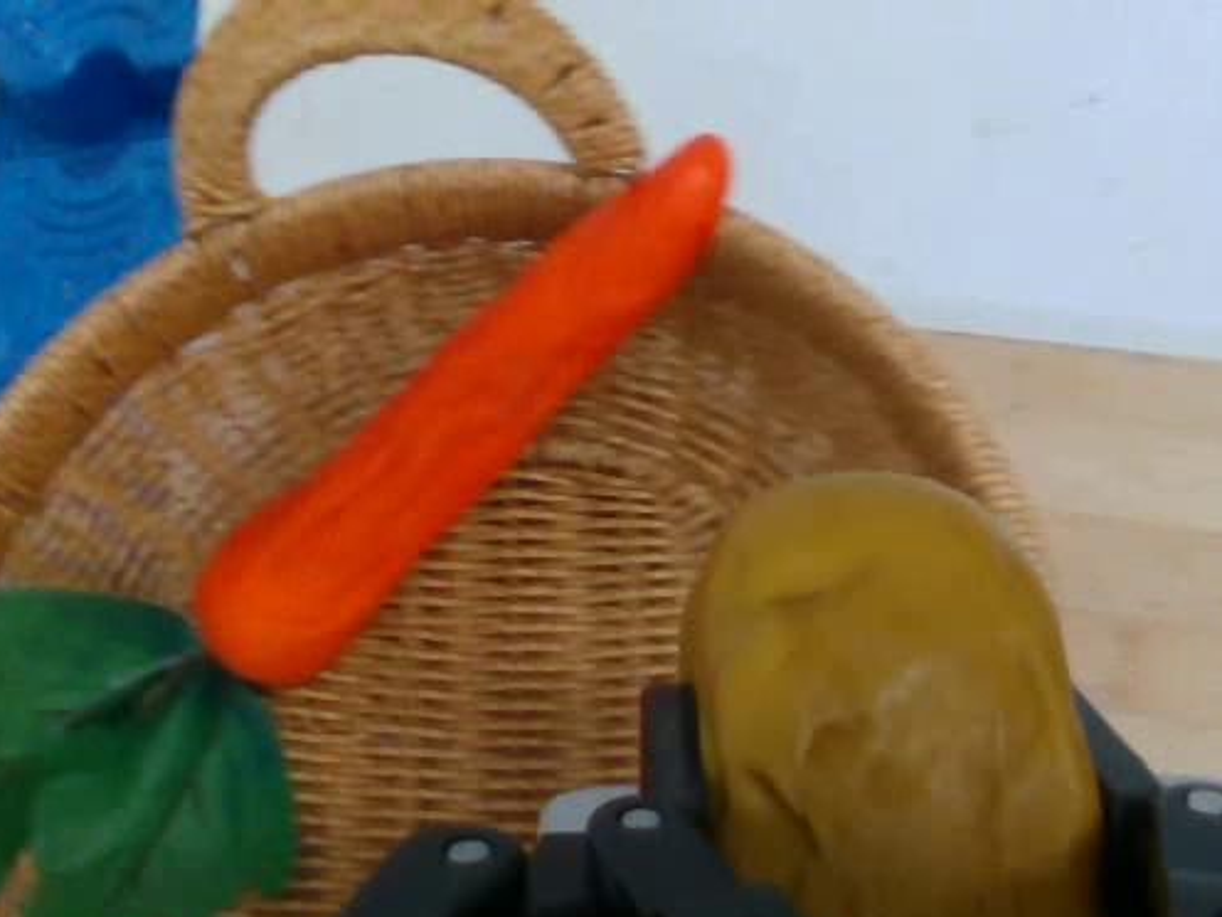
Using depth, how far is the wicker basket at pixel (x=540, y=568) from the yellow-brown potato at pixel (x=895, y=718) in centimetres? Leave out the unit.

23.2

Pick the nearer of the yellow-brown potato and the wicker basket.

yellow-brown potato

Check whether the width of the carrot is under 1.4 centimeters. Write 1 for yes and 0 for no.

0

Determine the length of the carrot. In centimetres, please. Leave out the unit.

16.9

